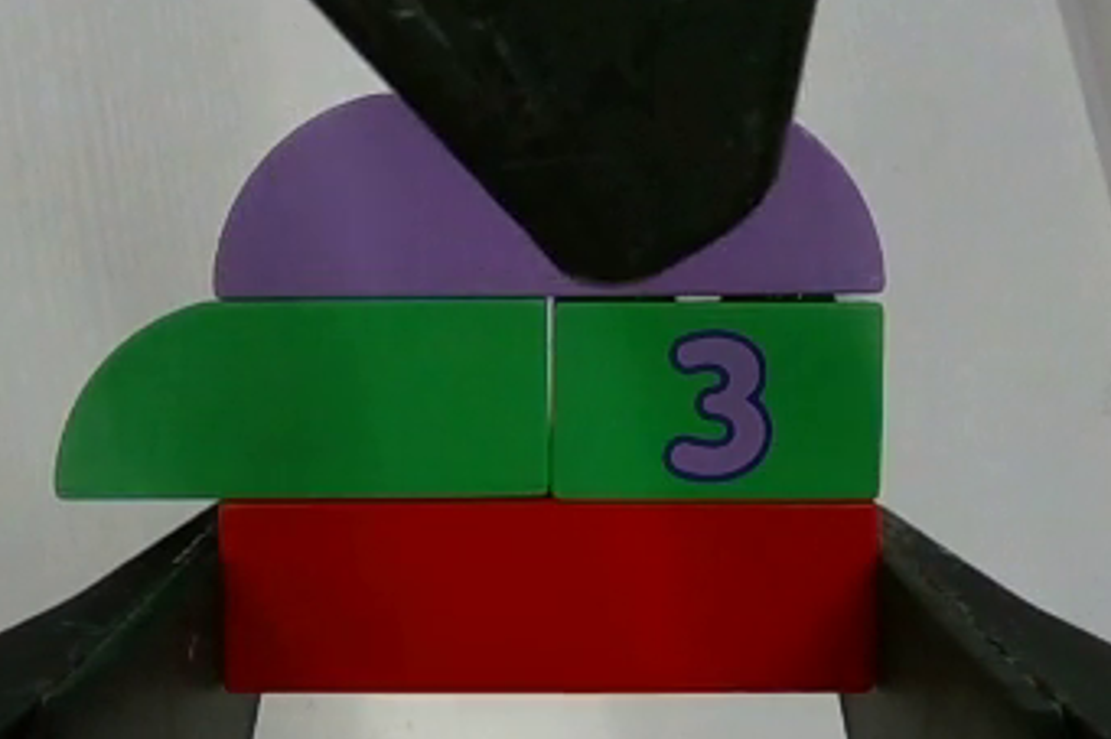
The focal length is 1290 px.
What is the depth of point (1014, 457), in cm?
35.7
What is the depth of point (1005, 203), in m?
0.367
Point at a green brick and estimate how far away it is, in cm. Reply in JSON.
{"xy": [236, 395], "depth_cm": 12.0}
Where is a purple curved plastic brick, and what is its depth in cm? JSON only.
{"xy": [356, 206], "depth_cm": 11.9}
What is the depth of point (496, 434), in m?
0.120
